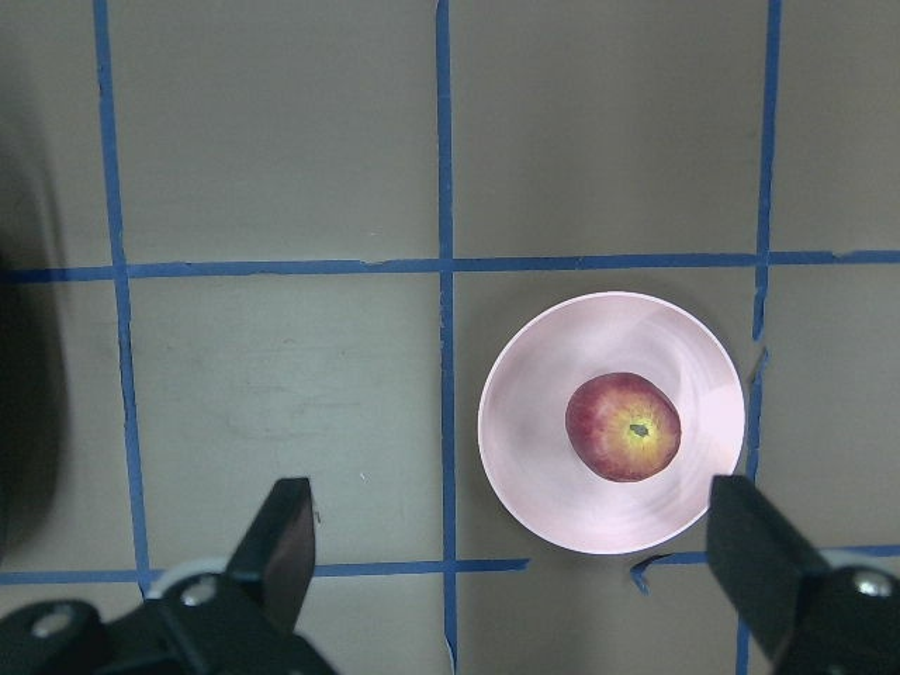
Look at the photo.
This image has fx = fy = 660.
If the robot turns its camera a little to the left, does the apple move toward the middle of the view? no
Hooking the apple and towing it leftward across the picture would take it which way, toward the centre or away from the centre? toward the centre
